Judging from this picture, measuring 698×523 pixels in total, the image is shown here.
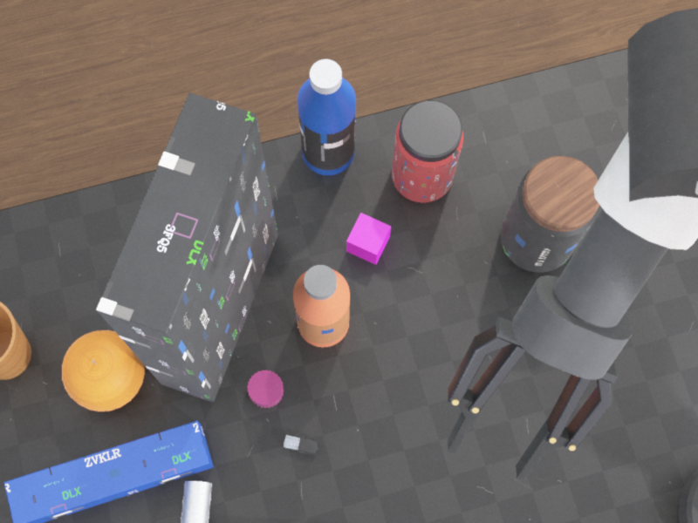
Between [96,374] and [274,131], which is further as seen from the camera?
[274,131]

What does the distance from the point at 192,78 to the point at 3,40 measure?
0.35m

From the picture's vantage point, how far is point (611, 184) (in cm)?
63.9

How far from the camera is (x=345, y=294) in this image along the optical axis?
1017 mm

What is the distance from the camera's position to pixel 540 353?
2.246ft

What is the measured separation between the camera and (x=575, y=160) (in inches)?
40.52

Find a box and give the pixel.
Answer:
(195, 249)

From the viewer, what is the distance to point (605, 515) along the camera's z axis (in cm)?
107.3

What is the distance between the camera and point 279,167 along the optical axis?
3.873 feet

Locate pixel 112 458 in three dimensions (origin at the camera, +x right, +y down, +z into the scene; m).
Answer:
(-0.230, 0.192, 1.051)

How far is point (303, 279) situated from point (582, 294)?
0.39 meters

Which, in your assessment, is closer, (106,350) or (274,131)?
(106,350)

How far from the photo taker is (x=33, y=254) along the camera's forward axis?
115.0 cm

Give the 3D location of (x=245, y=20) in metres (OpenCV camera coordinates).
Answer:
(-0.190, -0.443, 1.980)

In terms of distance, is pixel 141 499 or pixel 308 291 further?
pixel 141 499

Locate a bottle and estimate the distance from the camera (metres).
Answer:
[327,119], 1.048 metres

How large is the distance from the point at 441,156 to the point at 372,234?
12.2 centimetres

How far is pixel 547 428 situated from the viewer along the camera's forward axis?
0.74 m

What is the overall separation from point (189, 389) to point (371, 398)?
0.608ft
